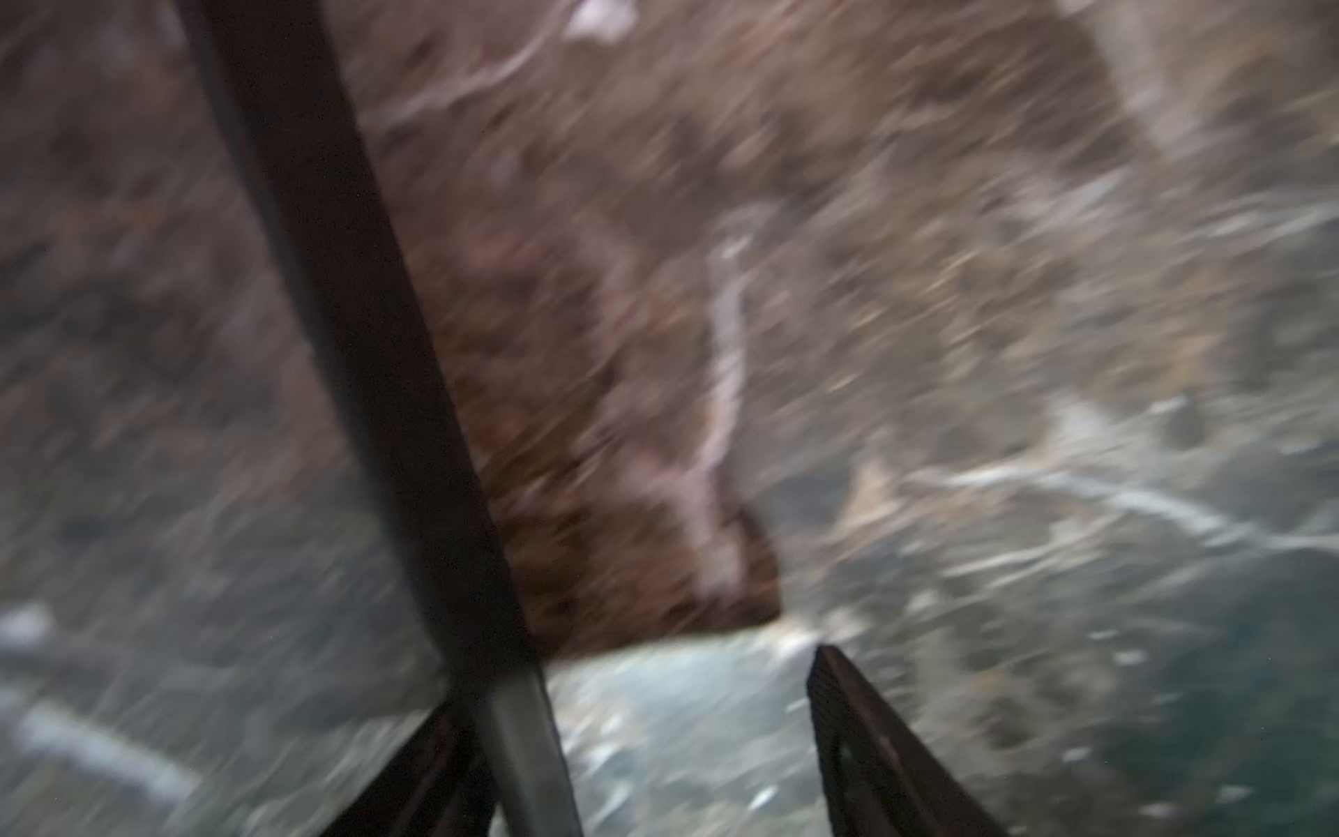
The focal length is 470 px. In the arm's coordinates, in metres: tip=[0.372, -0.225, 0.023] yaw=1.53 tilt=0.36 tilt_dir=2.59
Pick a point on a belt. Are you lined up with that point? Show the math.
Belt: pixel (346, 326)
Where the gripper would land: (655, 654)
Error right in the picture ~ -0.053 m
Error up in the picture ~ 0.066 m
Picture right, in the arm's axes = (cos(yaw), sin(yaw)) = (cos(1.53), sin(1.53)) = (0.041, 0.999)
Picture up, in the arm's axes = (-sin(yaw), cos(yaw)) = (-0.999, 0.041)
Move = error right * picture right + error up * picture up = -0.053 * (0.041, 0.999) + 0.066 * (-0.999, 0.041) = (-0.068, -0.050) m
Target = tip + move = (0.372, -0.225) + (-0.068, -0.050) = (0.304, -0.275) m
Distance to move = sqrt((-0.068)**2 + (-0.050)**2) = 0.084 m
Lined up (within 0.02 m)? 0.084 >= 0.02, so no
